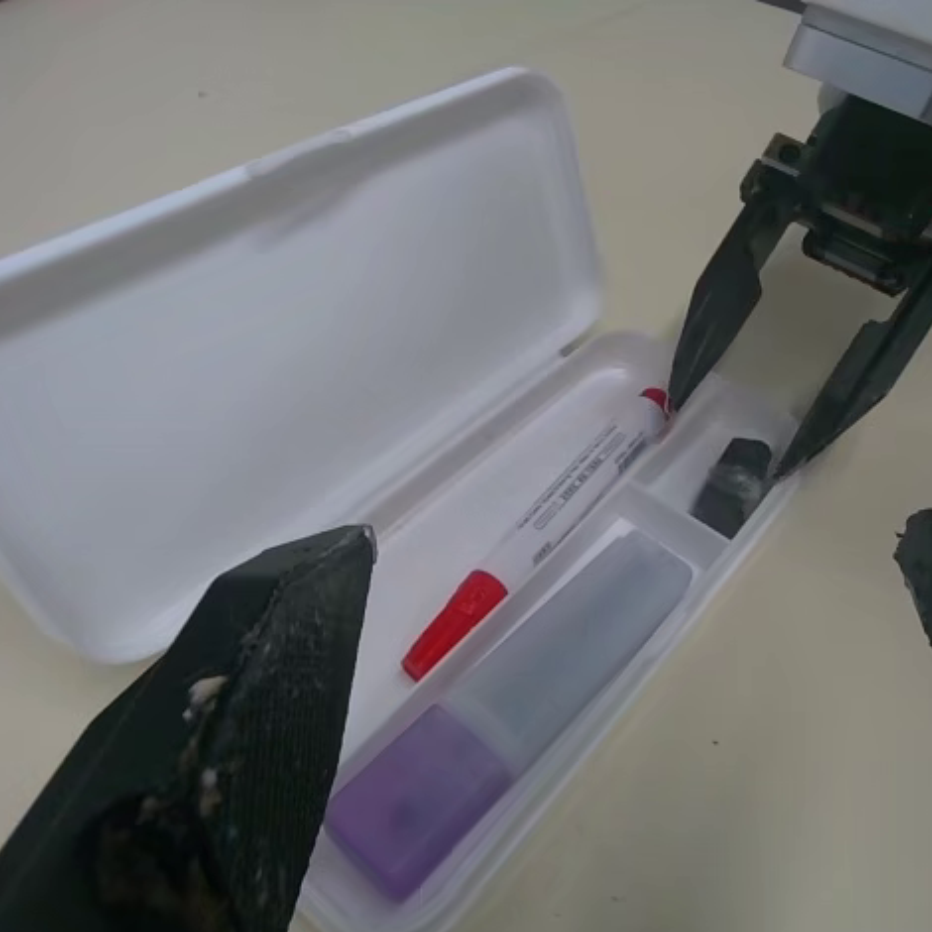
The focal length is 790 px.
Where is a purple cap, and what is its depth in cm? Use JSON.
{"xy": [435, 782], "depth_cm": 18.3}
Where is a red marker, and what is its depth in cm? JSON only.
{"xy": [593, 470], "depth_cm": 25.5}
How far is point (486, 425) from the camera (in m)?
0.261
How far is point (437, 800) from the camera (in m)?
0.181
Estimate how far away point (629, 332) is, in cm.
30.2
